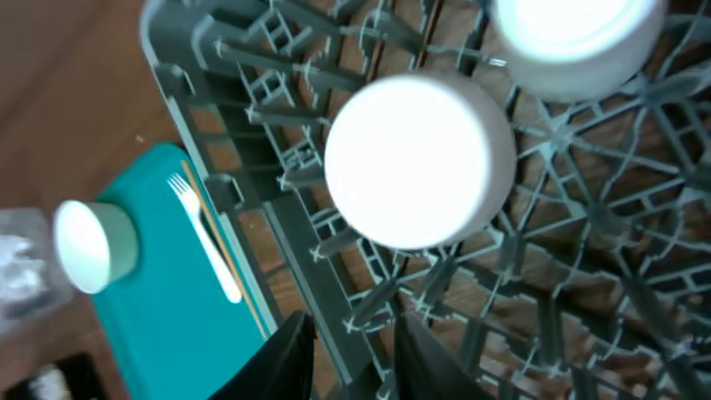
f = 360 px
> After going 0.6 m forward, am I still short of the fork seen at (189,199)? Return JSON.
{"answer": false}
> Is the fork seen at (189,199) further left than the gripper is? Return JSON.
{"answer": true}
